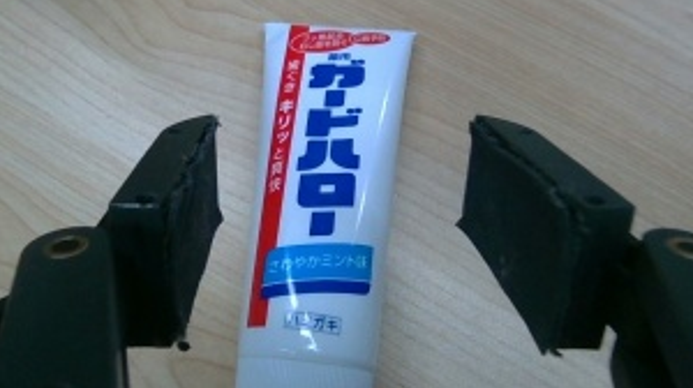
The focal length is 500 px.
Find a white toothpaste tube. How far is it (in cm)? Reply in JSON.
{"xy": [336, 68], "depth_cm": 18.5}
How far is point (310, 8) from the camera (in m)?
0.220
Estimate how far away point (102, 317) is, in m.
0.055
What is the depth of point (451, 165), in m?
0.189
